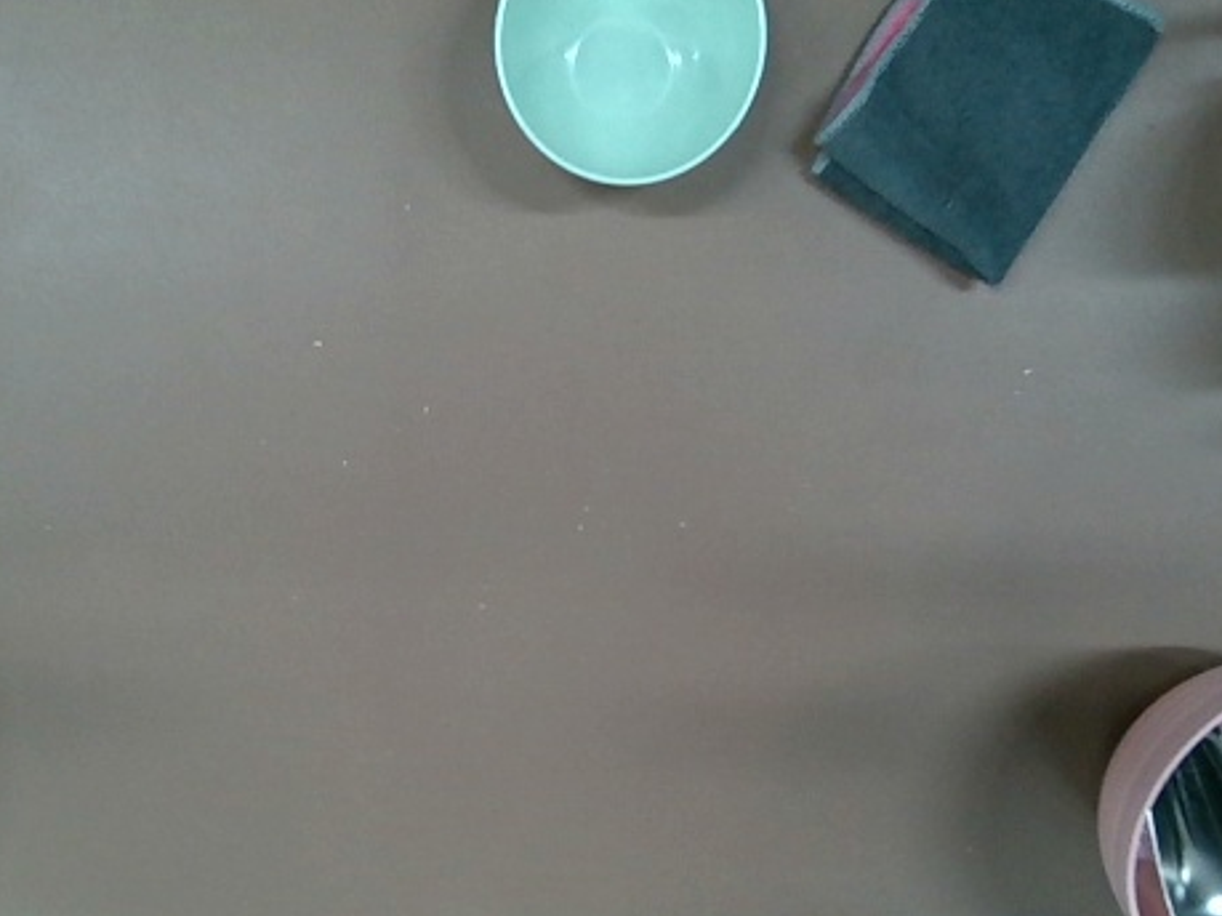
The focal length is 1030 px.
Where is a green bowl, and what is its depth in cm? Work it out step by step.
Location: (626, 38)
Edge pixels: (496, 62), (762, 62)
Apparent span = 762 - 496 = 266 px
True span ≈ 12.2 cm
Distance = focal length · true span / apparent span = 1030 · 12.2 / 266 = 47.2 cm
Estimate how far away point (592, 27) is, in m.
0.487
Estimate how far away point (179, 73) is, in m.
0.508
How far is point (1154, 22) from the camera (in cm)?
48.6
